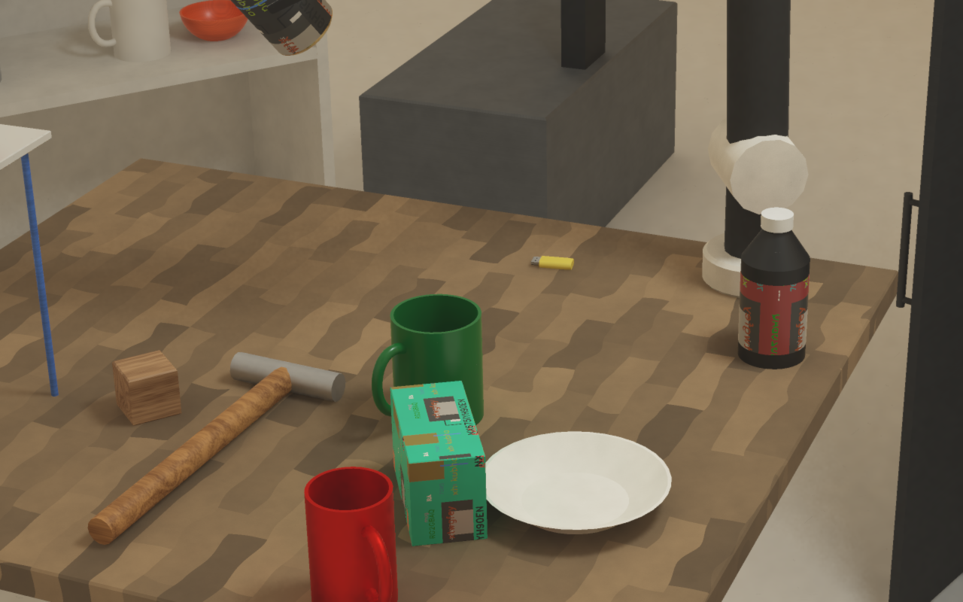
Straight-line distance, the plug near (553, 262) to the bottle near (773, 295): 1.0 ft.
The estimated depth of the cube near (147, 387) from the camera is 6.1 ft.
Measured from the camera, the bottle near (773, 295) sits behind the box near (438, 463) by 0.9 ft.
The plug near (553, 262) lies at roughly 7.1 ft from the camera.
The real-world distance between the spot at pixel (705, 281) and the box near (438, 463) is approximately 1.8 ft.
